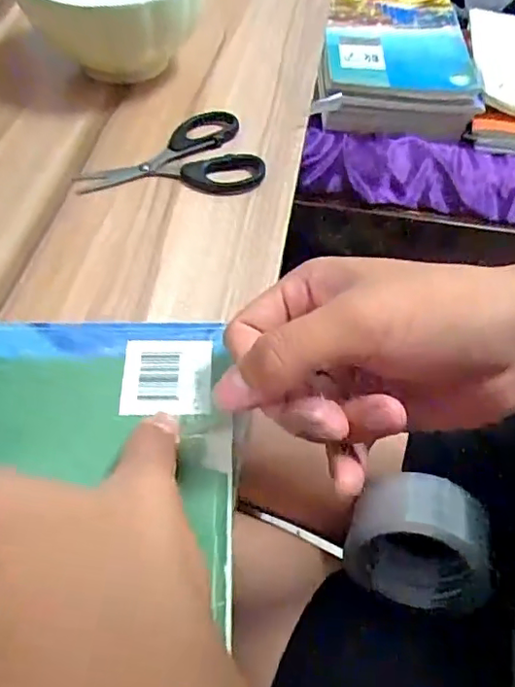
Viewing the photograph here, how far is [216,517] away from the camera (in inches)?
8.98

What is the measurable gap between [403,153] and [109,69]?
0.555 metres

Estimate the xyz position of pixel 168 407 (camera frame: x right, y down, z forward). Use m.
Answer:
(-0.040, 0.029, 0.262)

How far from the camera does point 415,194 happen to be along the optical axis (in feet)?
2.774

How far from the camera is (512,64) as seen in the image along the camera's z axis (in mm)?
986

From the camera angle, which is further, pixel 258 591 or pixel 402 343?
pixel 258 591

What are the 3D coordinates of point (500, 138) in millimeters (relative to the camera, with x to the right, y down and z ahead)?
(366, -309, 833)

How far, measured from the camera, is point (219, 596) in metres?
0.211

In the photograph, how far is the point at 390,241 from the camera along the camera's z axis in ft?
2.894

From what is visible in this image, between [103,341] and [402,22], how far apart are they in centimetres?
86.5

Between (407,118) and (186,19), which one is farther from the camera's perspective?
(407,118)

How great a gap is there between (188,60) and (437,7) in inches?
28.24

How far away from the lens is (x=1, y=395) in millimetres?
262

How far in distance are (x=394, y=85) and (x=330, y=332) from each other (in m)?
0.718

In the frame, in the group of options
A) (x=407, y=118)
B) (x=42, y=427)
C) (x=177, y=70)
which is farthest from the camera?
(x=407, y=118)

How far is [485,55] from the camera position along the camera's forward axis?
97.8 centimetres

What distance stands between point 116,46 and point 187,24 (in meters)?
0.049

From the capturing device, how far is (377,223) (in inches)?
34.02

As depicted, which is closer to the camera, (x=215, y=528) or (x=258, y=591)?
(x=215, y=528)

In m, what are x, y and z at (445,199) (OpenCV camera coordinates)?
(0.284, -0.217, 0.845)

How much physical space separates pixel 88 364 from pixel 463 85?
75.2 centimetres

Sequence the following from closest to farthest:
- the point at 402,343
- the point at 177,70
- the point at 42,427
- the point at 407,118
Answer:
1. the point at 402,343
2. the point at 42,427
3. the point at 177,70
4. the point at 407,118

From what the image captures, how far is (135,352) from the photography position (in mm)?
275
